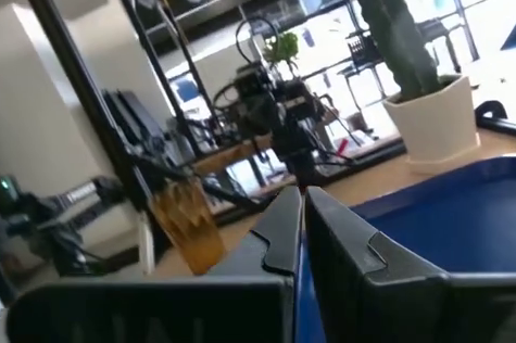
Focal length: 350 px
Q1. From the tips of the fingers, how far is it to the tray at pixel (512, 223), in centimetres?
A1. roughly 38.9 cm

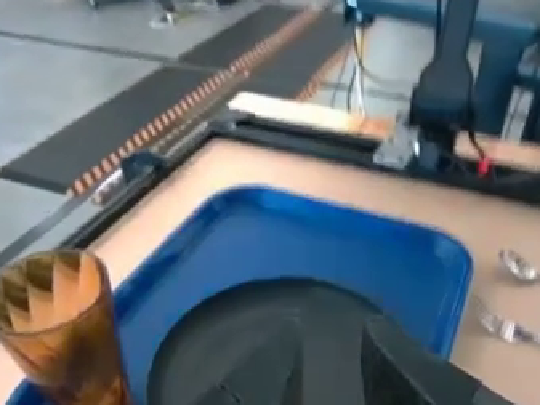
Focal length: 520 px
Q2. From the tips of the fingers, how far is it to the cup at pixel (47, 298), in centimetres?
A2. roughly 36.7 cm

